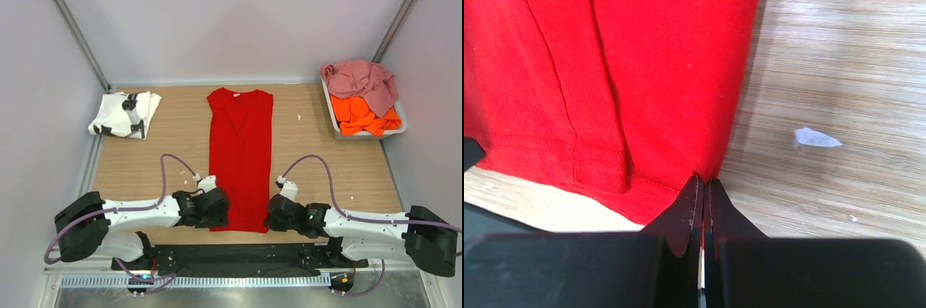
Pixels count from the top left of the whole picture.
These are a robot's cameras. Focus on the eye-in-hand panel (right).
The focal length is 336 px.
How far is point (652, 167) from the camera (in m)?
0.158
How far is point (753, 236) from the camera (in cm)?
8.3
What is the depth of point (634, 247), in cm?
3.5
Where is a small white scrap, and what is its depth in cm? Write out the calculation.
Position in the image: (817, 140)
Edges: (793, 137), (833, 137)
Span in the image = 833 - 793 = 40 px
True span ~ 1.4 cm
Depth = focal length * true span / span in the image = 336 * 1.4 / 40 = 11.8 cm
